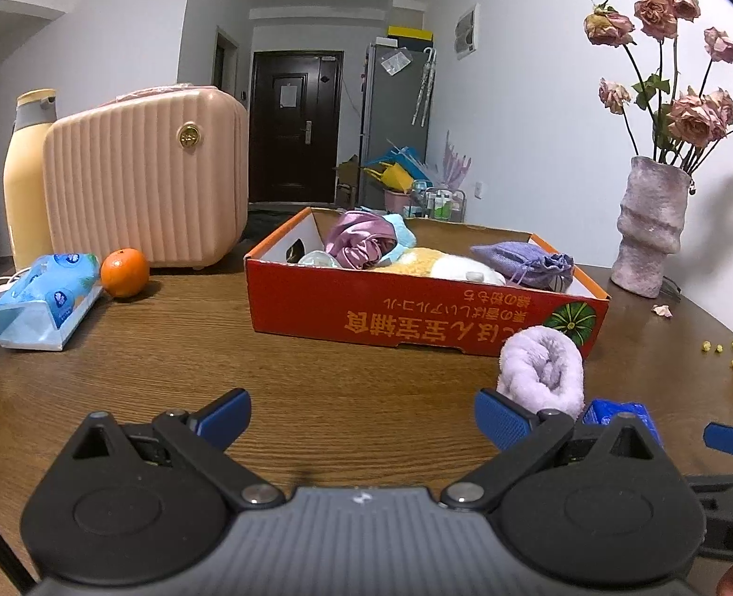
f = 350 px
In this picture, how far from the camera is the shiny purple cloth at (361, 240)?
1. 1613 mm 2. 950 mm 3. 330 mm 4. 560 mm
3.
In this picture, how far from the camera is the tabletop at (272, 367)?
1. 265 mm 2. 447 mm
1.
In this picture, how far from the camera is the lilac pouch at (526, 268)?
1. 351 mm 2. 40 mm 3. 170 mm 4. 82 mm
1.
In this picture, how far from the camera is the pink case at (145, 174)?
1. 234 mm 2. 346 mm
2.
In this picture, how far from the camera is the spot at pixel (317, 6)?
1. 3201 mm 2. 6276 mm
1.
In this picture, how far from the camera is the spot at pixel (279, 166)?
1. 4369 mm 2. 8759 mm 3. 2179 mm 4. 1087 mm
1.
